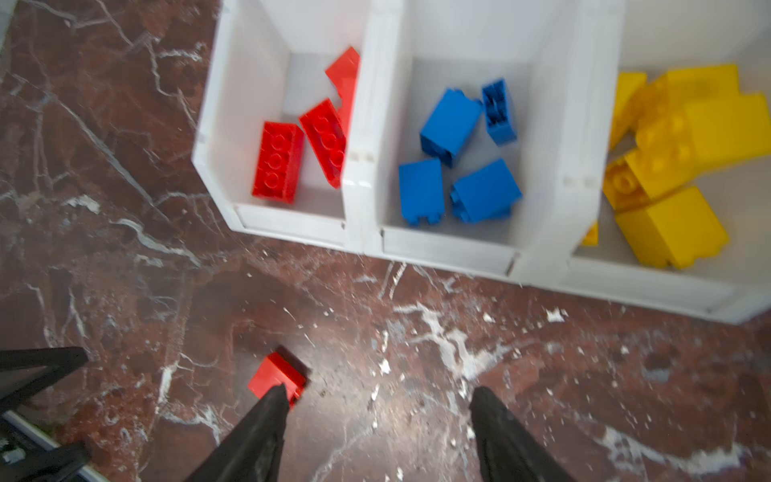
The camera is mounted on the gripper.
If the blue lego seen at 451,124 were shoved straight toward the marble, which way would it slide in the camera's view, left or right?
right
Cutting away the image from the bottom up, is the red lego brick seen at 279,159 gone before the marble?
no
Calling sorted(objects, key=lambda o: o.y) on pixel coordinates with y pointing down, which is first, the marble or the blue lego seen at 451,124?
the blue lego
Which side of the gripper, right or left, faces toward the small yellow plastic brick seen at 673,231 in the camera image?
right
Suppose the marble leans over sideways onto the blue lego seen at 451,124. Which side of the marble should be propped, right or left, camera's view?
left
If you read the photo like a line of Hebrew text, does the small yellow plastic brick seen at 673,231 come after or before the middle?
before
